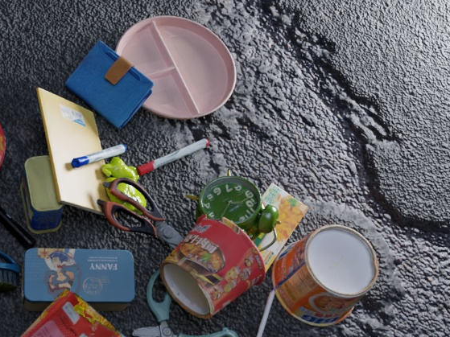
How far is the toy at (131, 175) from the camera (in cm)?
123.0
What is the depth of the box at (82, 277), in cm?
113.3
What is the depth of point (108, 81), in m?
1.278
